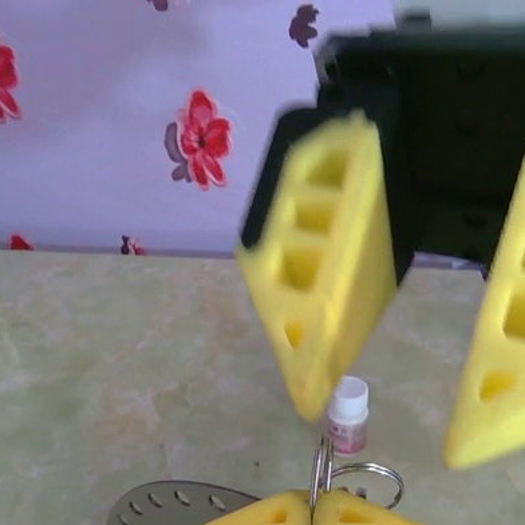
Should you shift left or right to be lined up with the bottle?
Pretty sure it's right.
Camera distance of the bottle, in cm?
The camera is 34.3 cm from the bottle.
